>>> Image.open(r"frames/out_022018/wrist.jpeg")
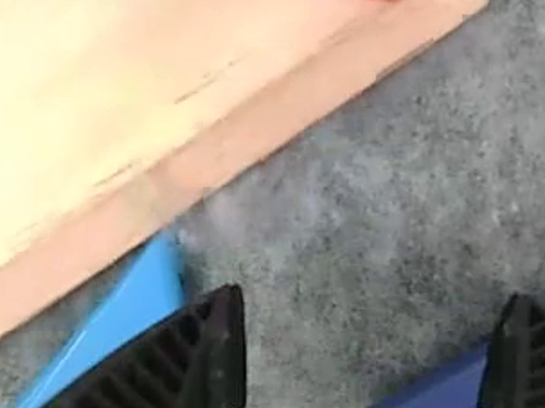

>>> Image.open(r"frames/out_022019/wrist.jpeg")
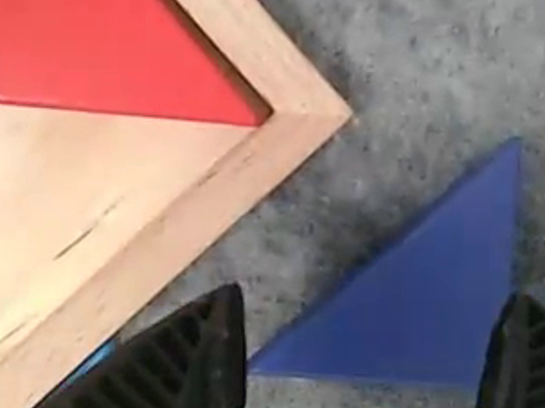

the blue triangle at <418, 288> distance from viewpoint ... 152 millimeters
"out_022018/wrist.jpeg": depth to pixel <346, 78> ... 148 millimeters
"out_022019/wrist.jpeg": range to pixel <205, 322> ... 119 millimeters
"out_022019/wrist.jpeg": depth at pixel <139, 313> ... 155 millimeters
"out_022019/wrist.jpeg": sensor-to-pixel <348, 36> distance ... 152 millimeters
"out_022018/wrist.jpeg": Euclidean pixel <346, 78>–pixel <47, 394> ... 79 millimeters
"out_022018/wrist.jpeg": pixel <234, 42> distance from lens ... 149 millimeters
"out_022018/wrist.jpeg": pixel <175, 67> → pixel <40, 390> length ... 63 millimeters
